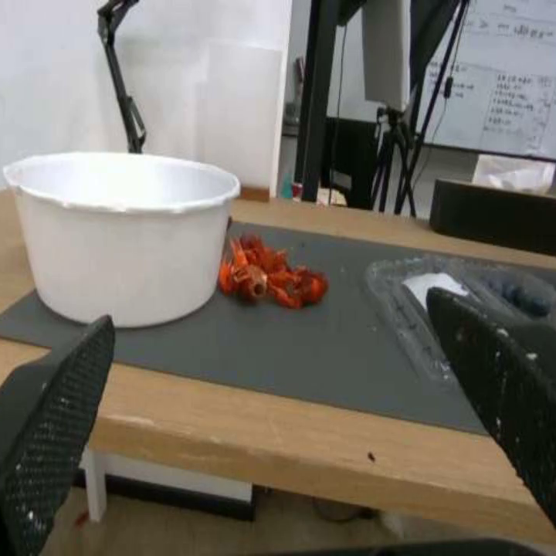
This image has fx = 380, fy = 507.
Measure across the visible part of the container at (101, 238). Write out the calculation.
Physical span ≈ 17.4 cm
Opposite edges: (23, 234), (222, 245)
Span in pixels = √((222 - 23)² + (245 - 234)²) = 199 px
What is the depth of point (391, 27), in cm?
120.6
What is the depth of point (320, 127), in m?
0.926
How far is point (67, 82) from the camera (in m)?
0.821
